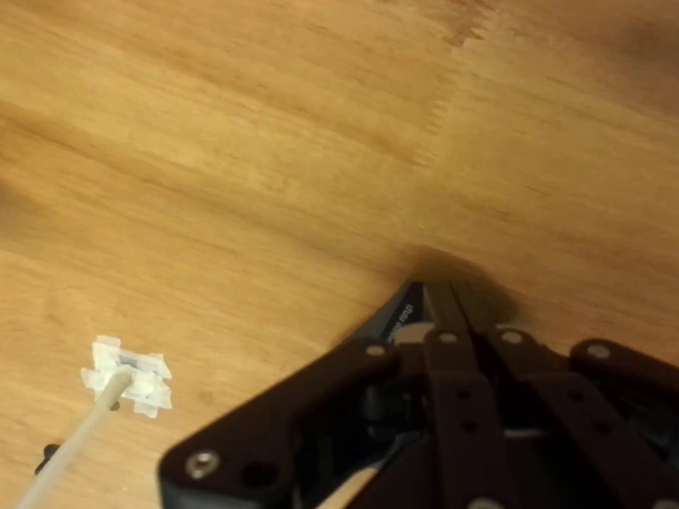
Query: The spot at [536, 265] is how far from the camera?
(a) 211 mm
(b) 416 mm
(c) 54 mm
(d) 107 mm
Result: a
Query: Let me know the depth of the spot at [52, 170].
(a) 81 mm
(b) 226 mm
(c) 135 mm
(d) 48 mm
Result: b
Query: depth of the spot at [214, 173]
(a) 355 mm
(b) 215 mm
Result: b
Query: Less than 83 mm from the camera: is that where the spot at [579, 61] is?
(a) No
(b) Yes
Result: a
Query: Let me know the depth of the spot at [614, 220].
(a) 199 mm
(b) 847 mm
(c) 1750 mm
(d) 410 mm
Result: a
